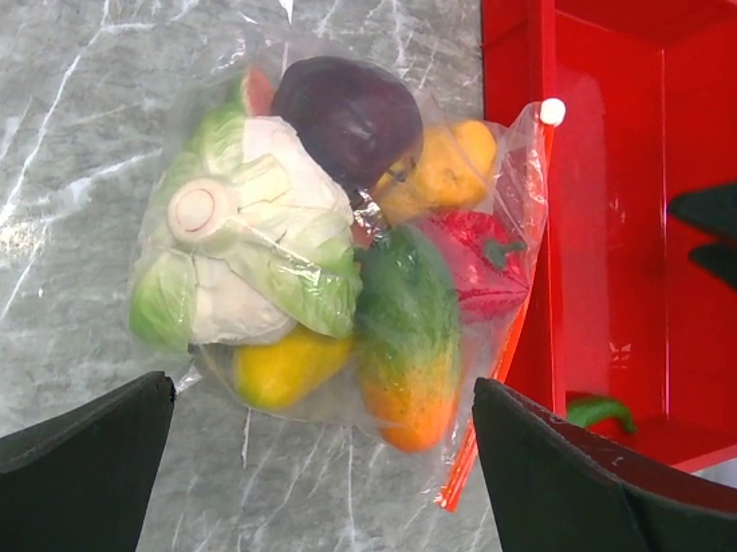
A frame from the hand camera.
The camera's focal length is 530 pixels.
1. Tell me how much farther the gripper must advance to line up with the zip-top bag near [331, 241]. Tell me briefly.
4.1 inches along the approach axis.
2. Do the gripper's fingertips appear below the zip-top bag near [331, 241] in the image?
Yep.
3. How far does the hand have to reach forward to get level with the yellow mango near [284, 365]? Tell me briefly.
Still 2.9 inches.
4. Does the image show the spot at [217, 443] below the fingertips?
Yep.
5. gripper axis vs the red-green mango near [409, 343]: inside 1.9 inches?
nope
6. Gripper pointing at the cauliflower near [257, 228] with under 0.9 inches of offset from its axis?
nope
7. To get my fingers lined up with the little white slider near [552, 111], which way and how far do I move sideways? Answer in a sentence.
It comes to 5.2 inches right.
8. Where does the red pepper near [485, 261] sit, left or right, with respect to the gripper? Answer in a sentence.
The answer is right.
